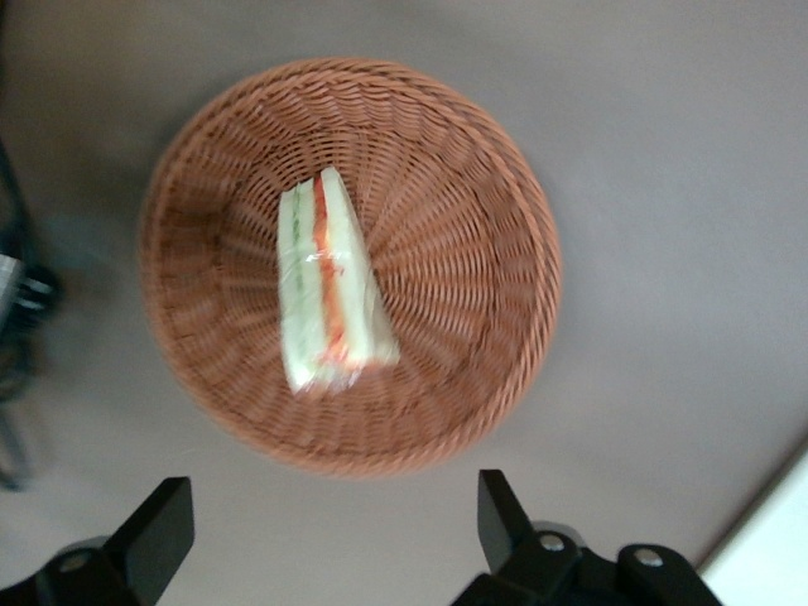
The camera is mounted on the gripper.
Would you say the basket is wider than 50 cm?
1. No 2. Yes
1.
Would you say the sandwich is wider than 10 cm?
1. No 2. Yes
1.
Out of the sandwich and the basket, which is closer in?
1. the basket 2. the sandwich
2.
